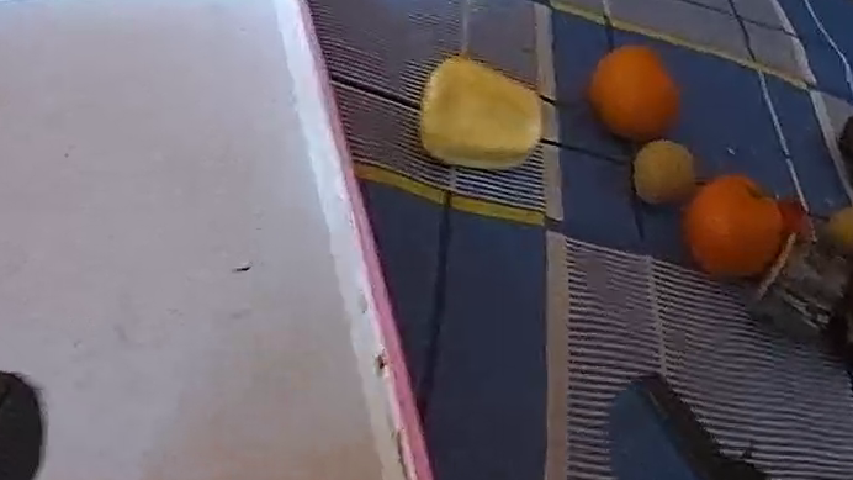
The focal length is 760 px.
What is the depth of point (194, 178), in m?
0.256
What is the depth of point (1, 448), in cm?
8.8
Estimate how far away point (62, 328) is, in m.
0.210
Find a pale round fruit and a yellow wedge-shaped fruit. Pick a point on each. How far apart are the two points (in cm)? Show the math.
Pale round fruit: pixel (662, 169), depth ≈ 27.5 cm
Yellow wedge-shaped fruit: pixel (477, 120), depth ≈ 26.5 cm
Gap in the image plane ≈ 7.9 cm
Depth gap = 27.5 - 26.5 = 1.0 cm
Distance = √(gap in the image plane² + depth gap²) = √(7.9² + 1.0²) = 8.0 cm
